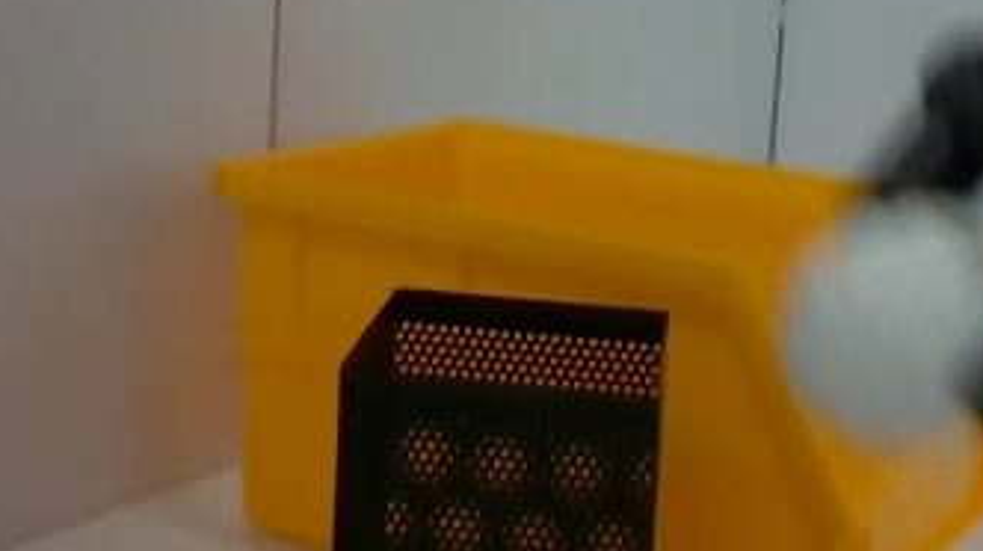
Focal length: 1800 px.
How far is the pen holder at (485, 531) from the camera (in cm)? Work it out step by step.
Physical span ≈ 7.0 cm
Edges: (333, 523), (656, 542)
Span in pixels = sqrt((656 - 333)^2 + (542 - 523)^2) = 324 px
Distance = focal length * physical span / span in pixels = 1800 * 7.0 / 324 = 38.9 cm
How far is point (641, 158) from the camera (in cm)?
61.9
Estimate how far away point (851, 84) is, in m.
0.935
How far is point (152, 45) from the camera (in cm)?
57.7
